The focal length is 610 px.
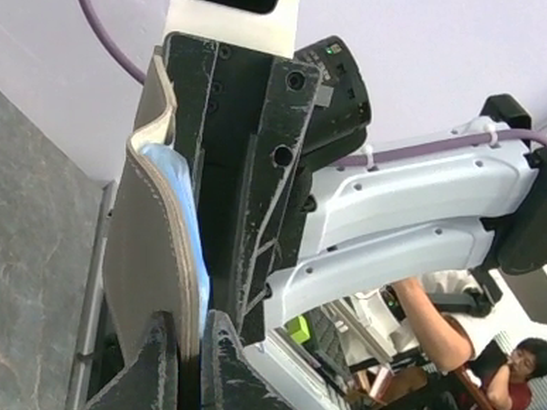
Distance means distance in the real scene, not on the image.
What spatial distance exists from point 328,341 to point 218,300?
925mm

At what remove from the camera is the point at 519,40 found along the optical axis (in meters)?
0.761

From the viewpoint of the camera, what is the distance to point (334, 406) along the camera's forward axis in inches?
38.63

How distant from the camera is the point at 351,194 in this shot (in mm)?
420

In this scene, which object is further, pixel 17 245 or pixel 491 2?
pixel 491 2

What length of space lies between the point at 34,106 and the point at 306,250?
418 mm

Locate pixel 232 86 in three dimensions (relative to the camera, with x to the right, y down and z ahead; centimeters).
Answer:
(-1.8, -5.0, 26.3)

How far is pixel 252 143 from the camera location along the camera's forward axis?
24.9cm

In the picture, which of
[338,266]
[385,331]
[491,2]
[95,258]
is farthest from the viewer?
[385,331]

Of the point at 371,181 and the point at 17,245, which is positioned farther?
the point at 17,245

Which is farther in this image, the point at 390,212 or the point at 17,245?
the point at 17,245

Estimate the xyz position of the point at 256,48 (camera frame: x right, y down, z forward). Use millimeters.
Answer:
(-8, -68, 275)

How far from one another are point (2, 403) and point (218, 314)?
0.309 meters

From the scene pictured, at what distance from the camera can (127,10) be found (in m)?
0.658

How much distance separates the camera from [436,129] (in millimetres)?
804

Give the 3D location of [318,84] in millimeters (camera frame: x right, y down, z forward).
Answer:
(18, -50, 261)

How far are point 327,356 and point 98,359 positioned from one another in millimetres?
623

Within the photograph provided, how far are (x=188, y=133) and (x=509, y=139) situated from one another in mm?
305

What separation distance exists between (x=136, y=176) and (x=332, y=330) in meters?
1.051

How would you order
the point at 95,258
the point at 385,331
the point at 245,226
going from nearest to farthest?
the point at 245,226
the point at 95,258
the point at 385,331

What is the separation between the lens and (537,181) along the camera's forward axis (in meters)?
0.462

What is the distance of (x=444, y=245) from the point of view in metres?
0.489

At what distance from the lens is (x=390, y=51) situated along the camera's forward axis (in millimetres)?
744
